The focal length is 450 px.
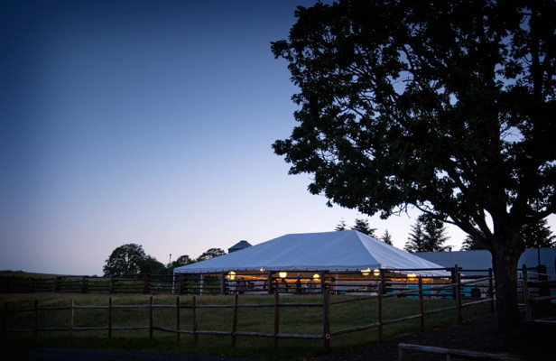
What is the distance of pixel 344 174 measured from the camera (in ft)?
39.3

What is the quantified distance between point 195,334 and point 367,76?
8948 millimetres

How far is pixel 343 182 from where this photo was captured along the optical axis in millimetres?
12430

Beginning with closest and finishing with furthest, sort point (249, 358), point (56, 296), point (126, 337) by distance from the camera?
point (249, 358) < point (126, 337) < point (56, 296)

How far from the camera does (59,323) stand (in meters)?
21.3

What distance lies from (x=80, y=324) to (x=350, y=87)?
16.6 m

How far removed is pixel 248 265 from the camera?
2834 centimetres

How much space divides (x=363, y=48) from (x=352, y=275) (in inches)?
669

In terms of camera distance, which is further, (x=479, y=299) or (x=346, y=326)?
(x=479, y=299)

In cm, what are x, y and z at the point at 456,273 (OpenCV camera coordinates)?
(684, 358, 1733)

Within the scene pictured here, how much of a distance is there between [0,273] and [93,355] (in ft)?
86.0

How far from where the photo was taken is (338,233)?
3111 cm

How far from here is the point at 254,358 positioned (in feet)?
34.6

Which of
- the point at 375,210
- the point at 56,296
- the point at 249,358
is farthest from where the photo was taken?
the point at 56,296

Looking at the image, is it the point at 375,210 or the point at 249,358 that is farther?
the point at 375,210

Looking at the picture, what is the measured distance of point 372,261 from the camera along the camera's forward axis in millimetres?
24406

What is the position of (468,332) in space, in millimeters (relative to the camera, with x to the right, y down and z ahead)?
(5236, 4171, 12391)

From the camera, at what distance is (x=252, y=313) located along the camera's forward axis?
1884 centimetres

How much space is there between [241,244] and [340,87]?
3778 cm

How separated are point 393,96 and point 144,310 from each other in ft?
52.0

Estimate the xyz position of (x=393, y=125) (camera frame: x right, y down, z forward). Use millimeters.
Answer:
(3063, -1453, 12023)

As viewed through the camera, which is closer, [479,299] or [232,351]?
[232,351]

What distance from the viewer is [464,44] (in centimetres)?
1216
